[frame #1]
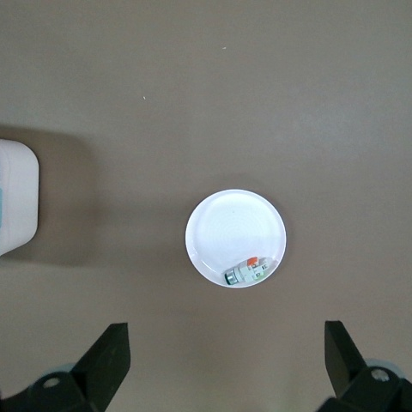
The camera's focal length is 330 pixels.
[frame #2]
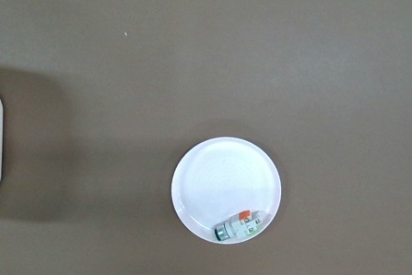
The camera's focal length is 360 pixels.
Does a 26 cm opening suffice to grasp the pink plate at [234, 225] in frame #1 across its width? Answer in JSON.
{"estimate": true}
